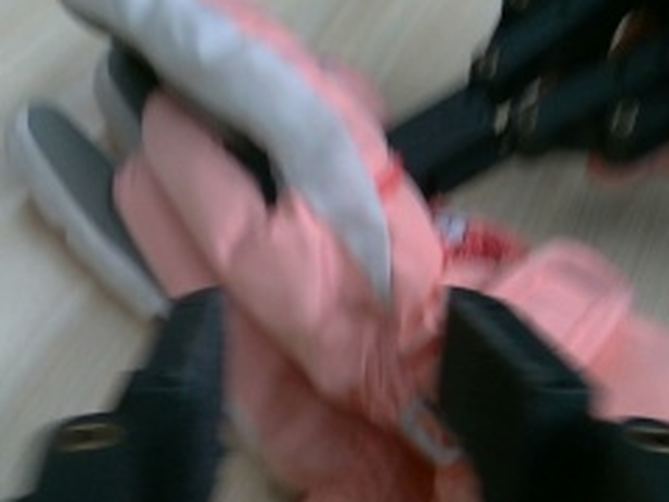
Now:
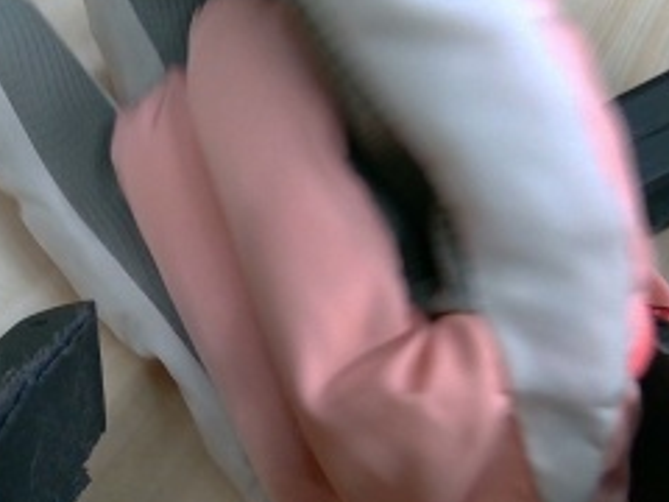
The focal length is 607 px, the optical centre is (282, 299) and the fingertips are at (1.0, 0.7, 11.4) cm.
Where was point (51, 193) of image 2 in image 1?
[84, 223]
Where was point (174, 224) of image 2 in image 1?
[161, 234]
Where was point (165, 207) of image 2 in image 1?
[155, 225]
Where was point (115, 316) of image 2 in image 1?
[129, 294]
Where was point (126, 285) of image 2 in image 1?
[136, 278]
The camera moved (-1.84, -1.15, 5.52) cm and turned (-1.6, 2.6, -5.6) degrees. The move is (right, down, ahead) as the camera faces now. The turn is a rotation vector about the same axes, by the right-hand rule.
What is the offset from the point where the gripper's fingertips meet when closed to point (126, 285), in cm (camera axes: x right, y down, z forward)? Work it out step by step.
In image 1: (136, 278)
Lens distortion: small
Without the rotation = (136, 278) rotated by (1.6, -2.6, 5.6) degrees = (110, 245)
Parallax in y = 245 - 285 = -40 px
Pixels from centre = 245 - 299 = -54 px
Depth = (focal length × move down - pixels from centre × move ahead) / parallax = (607 × (-1.15) - (-54) × 5.52) / (-40) = (-698.05 - (-298.08)) / (-40) = -399.97 / (-40) = 10.0 cm
Right of the camera = (x - centre x) × depth / focal length = (126 - 282) × 10.0 / 607 = -2.6 cm
Down from the camera = (y - centre y) × depth / focal length = (285 - 299) × 10.0 / 607 = -0.2 cm
From the fingertips = (right, down, depth) - fingertips = (-2.6, -0.2, 10.0) - (1.0, 0.7, 11.4) = (-3.6, -0.9, -1.4) cm
Would closing now pinch that exact spot? maybe
